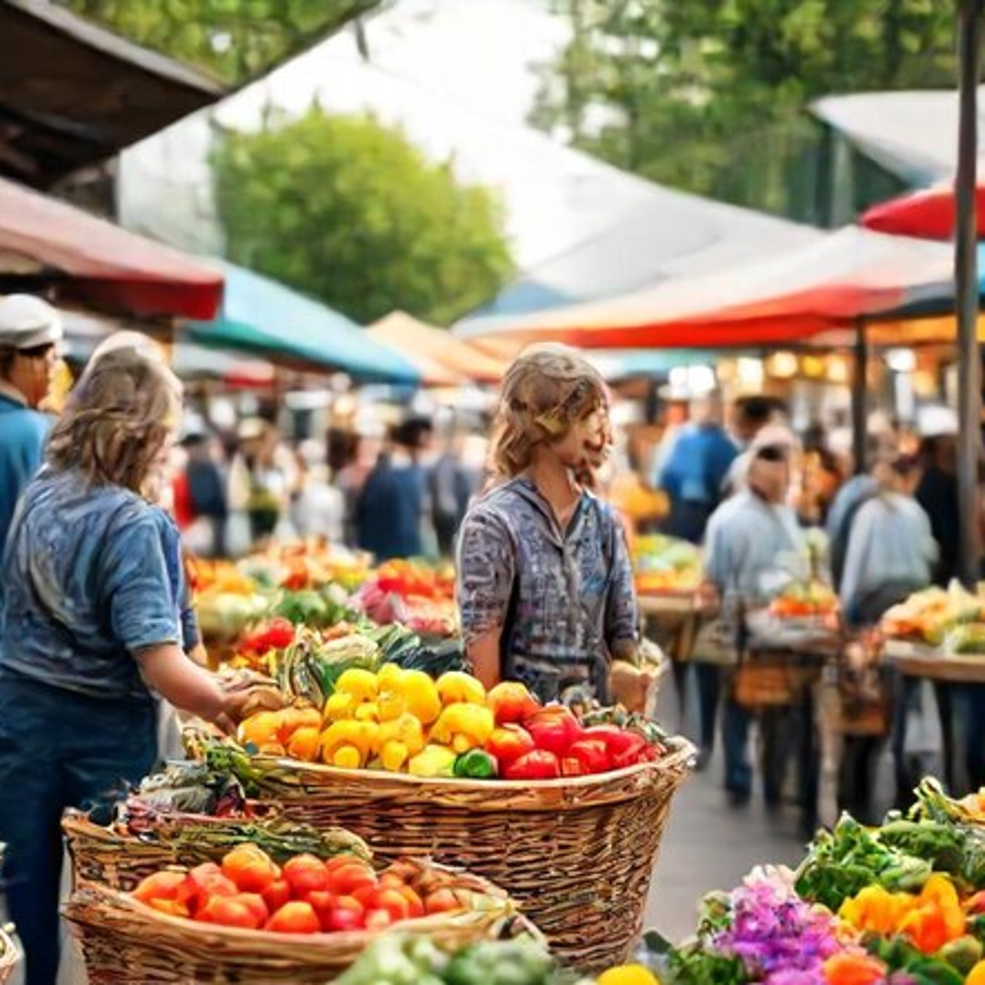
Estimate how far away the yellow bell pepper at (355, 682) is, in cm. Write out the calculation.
Opposite edges: (334, 685), (378, 685)
Actual size ≈ 10.4 cm
Size in the image = 378 - 334 = 44 px
Focal length ≈ 2400 px
Distance = focal length · actual size / size in the image = 2400 · 10.4 / 44 = 567.3 cm
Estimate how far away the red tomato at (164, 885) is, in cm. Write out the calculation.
Opposite edges: (134, 892), (186, 882)
Actual size ≈ 10.0 cm
Size in the image = √((186 - 134)² + (892 - 882)²) = 53 px
Distance = focal length · actual size / size in the image = 2400 · 10.0 / 53 = 452.8 cm
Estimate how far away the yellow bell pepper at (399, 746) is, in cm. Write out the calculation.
Opposite edges: (402, 714), (401, 772)
Actual size ≈ 12.9 cm
Size in the image = √((402 - 401)² + (772 - 714)²) = 58 px
Distance = focal length · actual size / size in the image = 2400 · 12.9 / 58 = 533.8 cm
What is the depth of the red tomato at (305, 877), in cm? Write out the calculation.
Opposite edges: (281, 878), (329, 878)
Actual size ≈ 8.8 cm
Size in the image = 329 - 281 = 48 px
Distance = focal length · actual size / size in the image = 2400 · 8.8 / 48 = 440.0 cm
